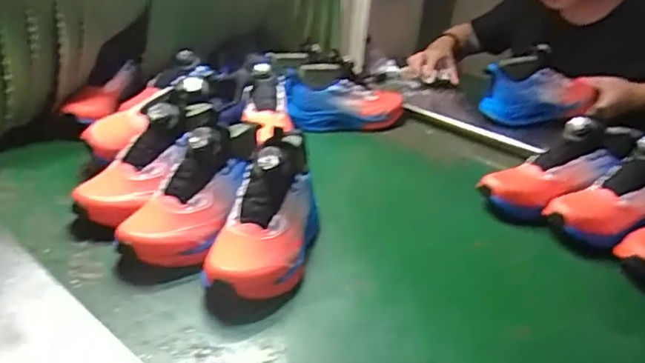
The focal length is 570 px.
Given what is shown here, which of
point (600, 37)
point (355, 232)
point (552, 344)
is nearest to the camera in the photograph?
point (552, 344)

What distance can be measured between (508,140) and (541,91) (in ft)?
0.445

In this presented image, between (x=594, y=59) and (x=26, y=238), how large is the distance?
3.934 feet

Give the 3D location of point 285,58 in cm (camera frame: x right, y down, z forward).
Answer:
(-7.2, -23.9, 109.6)

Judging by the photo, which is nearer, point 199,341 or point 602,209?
point 199,341

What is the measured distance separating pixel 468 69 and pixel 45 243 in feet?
3.756

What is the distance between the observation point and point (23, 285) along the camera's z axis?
0.529m

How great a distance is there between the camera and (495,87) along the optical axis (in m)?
1.108

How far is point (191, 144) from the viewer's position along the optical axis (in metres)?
0.679

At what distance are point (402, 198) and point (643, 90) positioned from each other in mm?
624

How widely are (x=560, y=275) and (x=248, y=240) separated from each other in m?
0.401

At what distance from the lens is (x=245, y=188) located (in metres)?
0.649

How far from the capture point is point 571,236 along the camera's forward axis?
760mm

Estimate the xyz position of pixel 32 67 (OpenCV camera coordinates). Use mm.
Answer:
(-423, -166, 825)

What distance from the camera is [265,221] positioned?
641 millimetres

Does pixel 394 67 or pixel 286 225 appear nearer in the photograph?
pixel 286 225

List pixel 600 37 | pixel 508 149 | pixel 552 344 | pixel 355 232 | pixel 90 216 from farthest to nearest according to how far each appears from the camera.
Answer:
pixel 600 37, pixel 508 149, pixel 355 232, pixel 90 216, pixel 552 344

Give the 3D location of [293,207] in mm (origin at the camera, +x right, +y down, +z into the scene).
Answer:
(-33, 31, 658)

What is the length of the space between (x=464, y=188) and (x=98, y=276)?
20.54 inches

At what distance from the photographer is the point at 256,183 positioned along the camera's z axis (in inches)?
25.44

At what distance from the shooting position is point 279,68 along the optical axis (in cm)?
102.7

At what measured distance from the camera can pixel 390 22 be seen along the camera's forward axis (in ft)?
4.359

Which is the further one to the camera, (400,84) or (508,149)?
(400,84)
